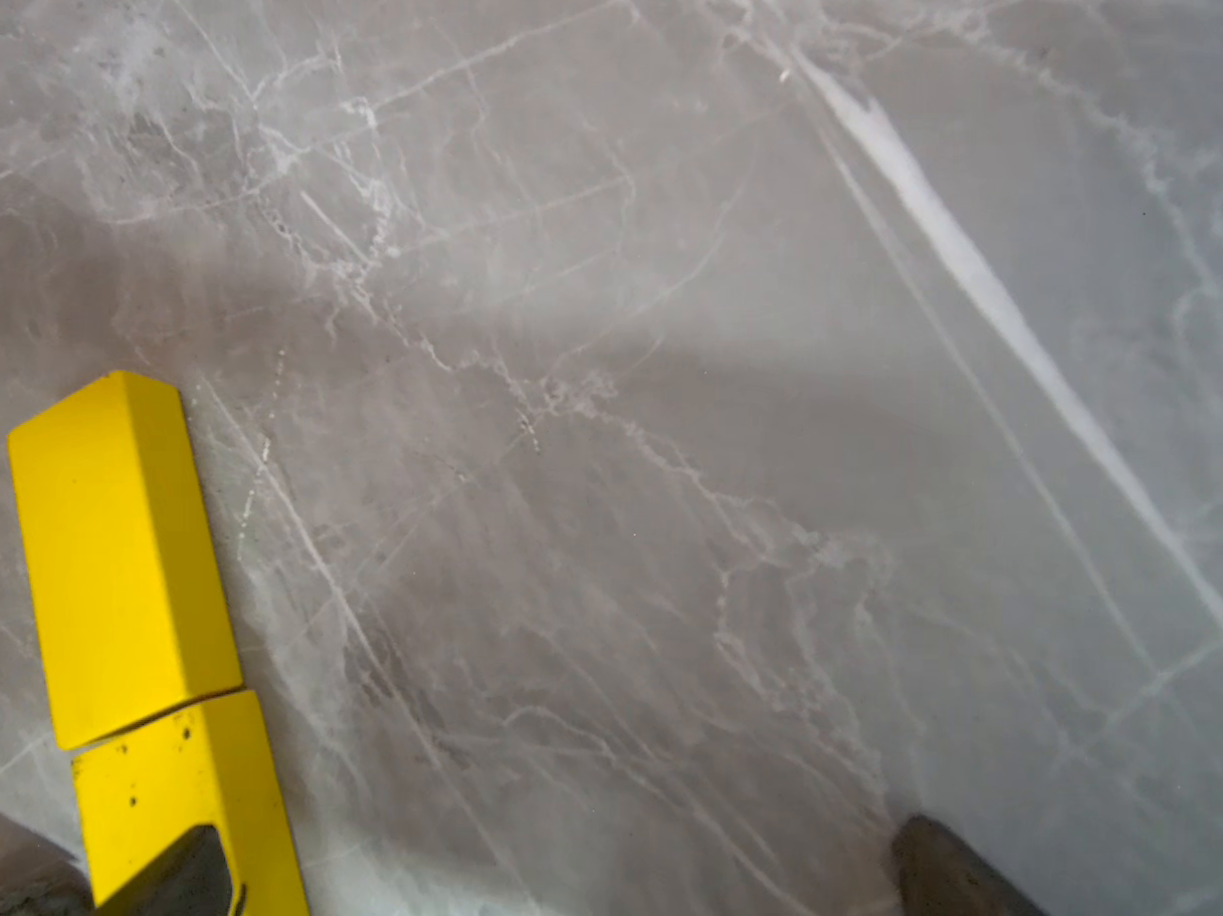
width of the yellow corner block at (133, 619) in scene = 34 millimeters
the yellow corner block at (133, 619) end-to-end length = 61 millimeters
